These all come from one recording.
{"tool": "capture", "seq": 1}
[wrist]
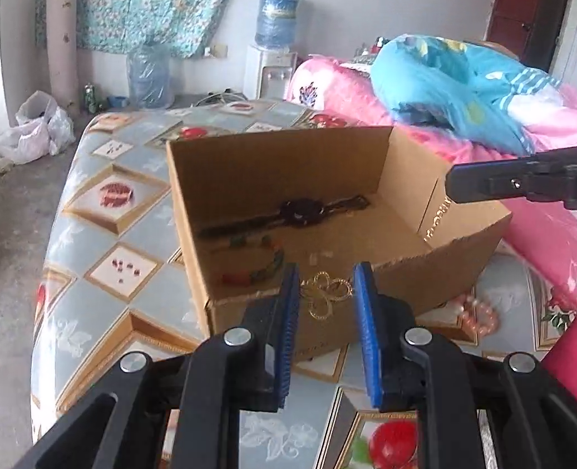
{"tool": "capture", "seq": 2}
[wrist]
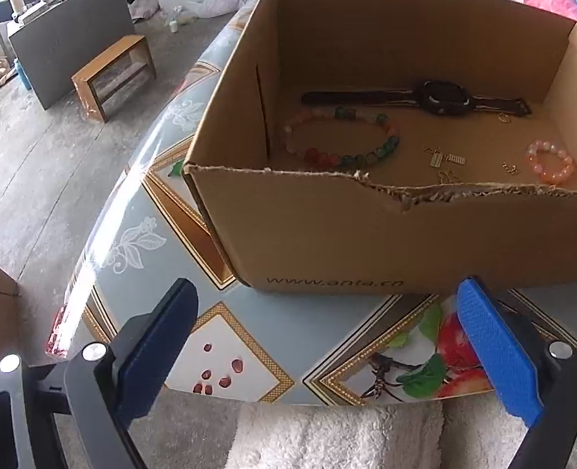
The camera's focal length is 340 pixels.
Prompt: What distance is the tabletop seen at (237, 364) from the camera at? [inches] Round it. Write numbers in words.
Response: seven inches

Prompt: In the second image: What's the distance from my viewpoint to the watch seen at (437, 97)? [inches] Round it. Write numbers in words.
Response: eleven inches

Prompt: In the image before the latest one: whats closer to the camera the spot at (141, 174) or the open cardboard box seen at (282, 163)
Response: the open cardboard box seen at (282, 163)

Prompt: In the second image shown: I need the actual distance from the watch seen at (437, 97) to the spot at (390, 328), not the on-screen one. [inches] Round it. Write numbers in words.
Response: eight inches

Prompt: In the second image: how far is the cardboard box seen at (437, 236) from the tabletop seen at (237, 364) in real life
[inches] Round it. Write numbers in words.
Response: five inches

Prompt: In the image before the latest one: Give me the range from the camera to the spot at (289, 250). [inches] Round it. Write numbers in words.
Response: fifteen inches

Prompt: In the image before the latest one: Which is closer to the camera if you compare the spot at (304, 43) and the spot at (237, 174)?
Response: the spot at (237, 174)

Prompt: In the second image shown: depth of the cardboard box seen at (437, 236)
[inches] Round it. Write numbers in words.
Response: five inches

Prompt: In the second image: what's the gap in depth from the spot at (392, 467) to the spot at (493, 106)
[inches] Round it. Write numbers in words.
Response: four inches

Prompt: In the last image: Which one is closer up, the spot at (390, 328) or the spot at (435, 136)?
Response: the spot at (390, 328)

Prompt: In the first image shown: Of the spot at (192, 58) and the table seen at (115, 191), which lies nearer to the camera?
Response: the table seen at (115, 191)

